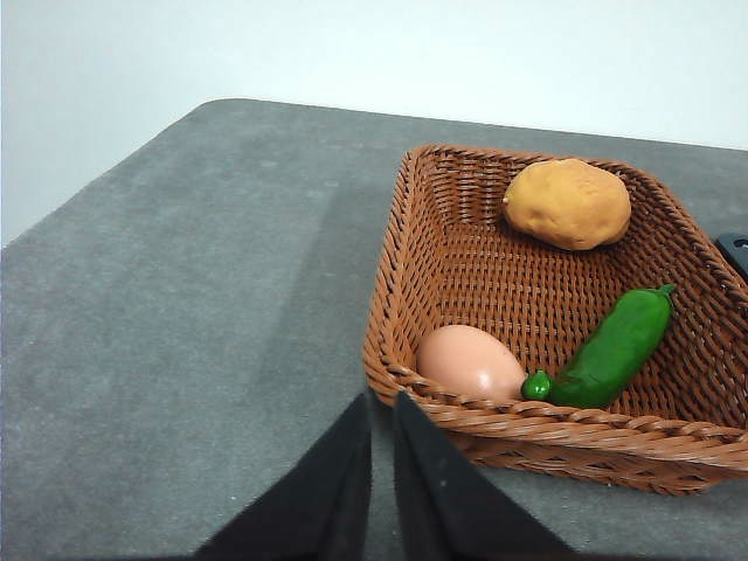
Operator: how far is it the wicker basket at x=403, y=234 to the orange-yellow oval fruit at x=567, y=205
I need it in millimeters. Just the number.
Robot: 133
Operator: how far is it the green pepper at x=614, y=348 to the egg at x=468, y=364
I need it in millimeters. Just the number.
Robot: 84
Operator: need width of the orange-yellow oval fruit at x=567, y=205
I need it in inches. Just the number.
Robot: 2.4
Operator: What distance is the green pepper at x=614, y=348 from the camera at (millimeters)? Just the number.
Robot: 269
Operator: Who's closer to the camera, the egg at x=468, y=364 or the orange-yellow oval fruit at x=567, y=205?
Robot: egg
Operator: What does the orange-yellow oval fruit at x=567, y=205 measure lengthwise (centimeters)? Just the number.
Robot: 9.0
